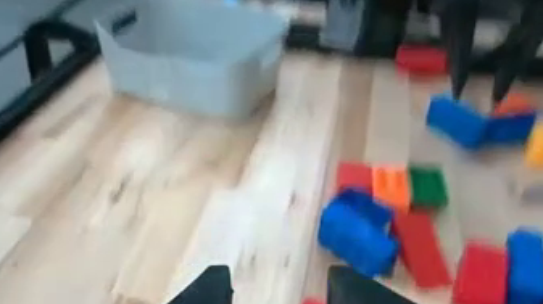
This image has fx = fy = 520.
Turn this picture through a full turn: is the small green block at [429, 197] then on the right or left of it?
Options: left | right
right
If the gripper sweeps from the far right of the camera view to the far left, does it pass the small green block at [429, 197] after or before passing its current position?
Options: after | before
before
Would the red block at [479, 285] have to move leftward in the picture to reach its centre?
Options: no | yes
yes
